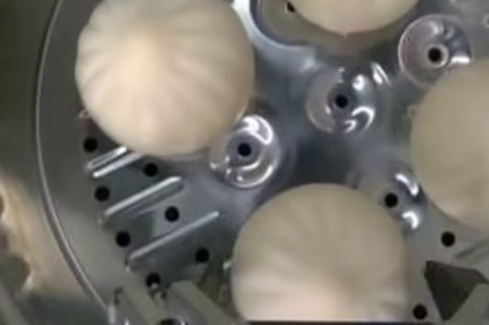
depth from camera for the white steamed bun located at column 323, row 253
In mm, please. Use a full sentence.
The white steamed bun located at column 323, row 253 has a depth from the camera of 193 mm.
